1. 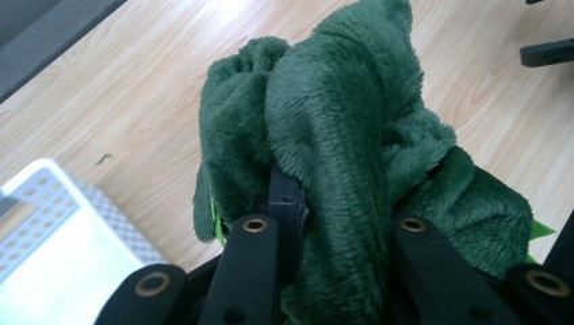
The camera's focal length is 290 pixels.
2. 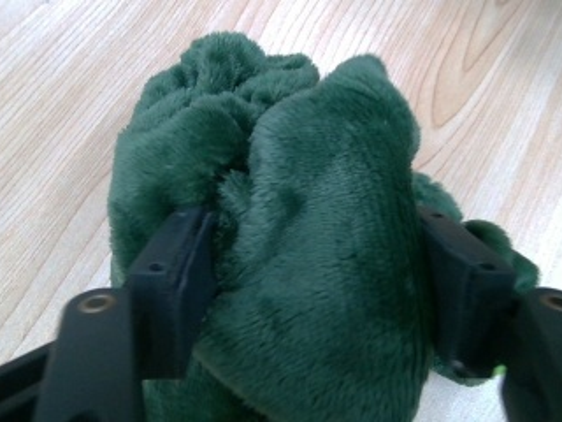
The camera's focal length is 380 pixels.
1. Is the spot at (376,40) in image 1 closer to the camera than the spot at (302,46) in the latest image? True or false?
true
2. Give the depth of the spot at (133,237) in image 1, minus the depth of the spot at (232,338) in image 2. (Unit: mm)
191 mm
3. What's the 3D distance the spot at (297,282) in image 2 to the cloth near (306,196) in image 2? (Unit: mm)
20 mm
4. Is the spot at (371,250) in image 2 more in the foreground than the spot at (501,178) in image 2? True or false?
true
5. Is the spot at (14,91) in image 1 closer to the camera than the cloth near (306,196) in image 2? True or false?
false
